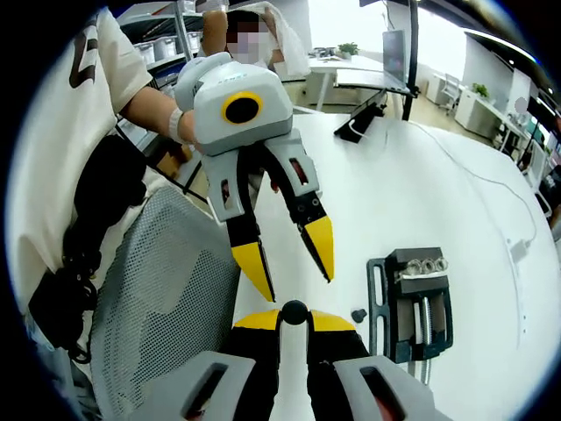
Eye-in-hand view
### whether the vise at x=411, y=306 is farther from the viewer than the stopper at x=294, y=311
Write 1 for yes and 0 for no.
1

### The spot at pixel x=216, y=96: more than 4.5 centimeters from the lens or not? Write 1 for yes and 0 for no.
1

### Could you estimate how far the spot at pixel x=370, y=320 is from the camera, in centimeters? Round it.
20

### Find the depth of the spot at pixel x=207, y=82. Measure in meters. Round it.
0.09

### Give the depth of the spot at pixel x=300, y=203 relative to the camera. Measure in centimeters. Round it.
14

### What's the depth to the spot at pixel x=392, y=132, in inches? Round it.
18

